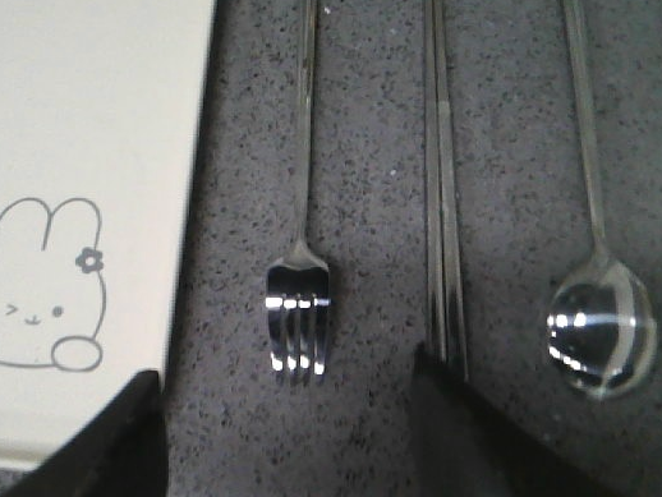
Is the rabbit drawing in the direction the gripper goes when it moves left in the camera image? Return JSON. Answer: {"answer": "yes"}
If a cloth were dragged sideways across the view toward the left, which would be the final one it met, the slim shiny metal utensil near (446, 302) or the slim silver utensil near (602, 327)? Return JSON. Answer: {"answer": "the slim shiny metal utensil"}
After the wrist spins the camera half a turn around its viewing axis, where would the slim shiny metal utensil near (446, 302) be relative to the rabbit drawing: right or left? Return JSON. Answer: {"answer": "left"}
